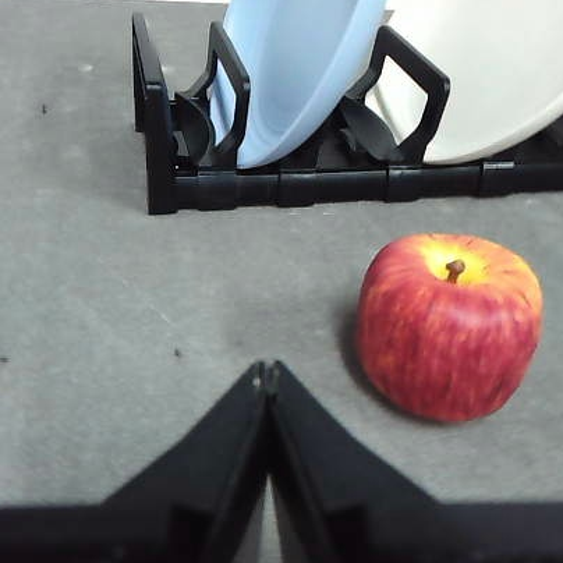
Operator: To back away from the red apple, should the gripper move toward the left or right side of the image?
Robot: Left
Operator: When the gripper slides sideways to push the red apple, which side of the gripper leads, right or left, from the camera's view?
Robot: Right
